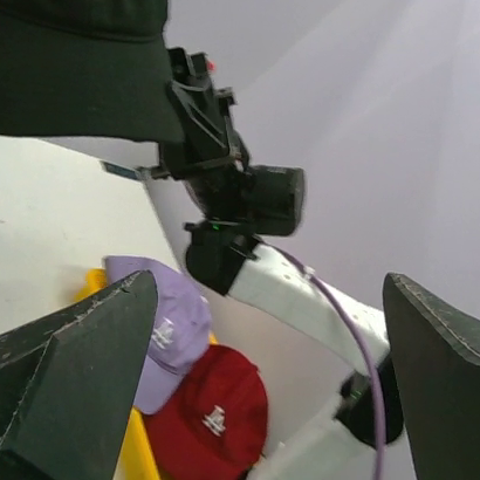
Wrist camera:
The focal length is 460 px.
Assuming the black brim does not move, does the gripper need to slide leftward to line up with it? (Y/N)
Y
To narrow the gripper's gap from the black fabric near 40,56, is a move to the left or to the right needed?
Left
